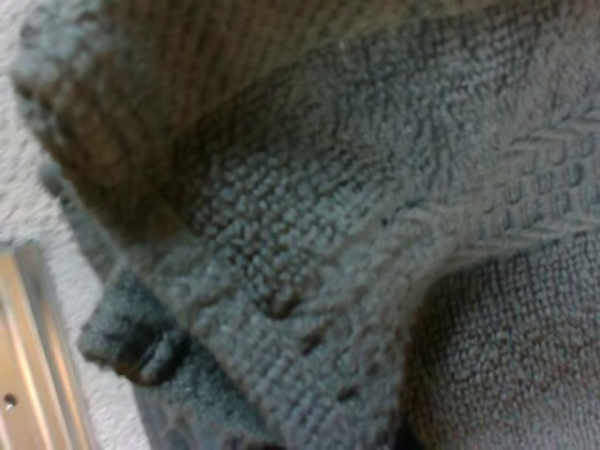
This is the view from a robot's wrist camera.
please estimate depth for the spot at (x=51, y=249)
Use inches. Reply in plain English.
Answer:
About 7.8 inches from the camera.
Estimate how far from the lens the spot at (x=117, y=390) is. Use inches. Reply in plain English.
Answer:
It's about 8.3 inches away.
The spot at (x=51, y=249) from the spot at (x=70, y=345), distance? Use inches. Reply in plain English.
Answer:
Roughly 1.4 inches in a straight line.
